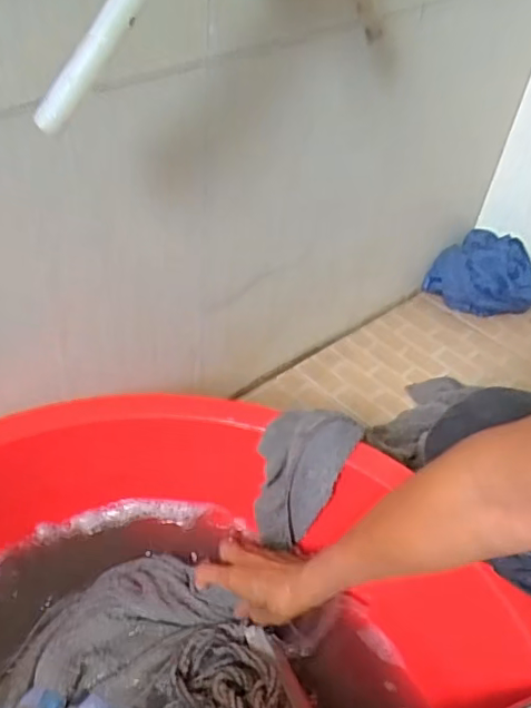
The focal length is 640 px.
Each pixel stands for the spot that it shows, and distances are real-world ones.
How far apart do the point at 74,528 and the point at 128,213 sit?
0.332 metres

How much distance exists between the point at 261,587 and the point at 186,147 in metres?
0.432

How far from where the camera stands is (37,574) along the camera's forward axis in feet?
2.083

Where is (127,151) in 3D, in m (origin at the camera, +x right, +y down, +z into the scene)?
(-0.126, -0.169, 0.617)

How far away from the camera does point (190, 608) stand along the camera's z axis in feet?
2.009

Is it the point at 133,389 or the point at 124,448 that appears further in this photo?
the point at 133,389

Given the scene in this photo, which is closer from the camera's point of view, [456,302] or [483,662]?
[483,662]

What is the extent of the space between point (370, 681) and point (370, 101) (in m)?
0.707

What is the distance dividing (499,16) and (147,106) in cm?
57.6

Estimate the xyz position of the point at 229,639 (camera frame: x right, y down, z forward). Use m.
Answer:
(-0.035, 0.282, 0.580)

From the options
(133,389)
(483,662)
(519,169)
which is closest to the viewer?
(483,662)

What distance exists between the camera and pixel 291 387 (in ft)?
3.112

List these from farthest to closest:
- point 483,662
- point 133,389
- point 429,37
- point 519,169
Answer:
point 519,169
point 429,37
point 133,389
point 483,662

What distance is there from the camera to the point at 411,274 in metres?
1.219

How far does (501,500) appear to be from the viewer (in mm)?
377

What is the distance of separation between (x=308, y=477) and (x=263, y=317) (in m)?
0.342

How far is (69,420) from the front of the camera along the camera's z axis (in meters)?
0.630

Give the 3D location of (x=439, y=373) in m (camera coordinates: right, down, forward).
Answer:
(0.267, 0.046, 1.029)

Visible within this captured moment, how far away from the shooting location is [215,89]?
2.137 ft

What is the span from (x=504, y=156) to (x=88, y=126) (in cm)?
81.5

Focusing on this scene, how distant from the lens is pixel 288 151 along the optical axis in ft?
2.789

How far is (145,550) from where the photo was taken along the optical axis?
2.228 ft

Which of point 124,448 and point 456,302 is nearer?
point 124,448
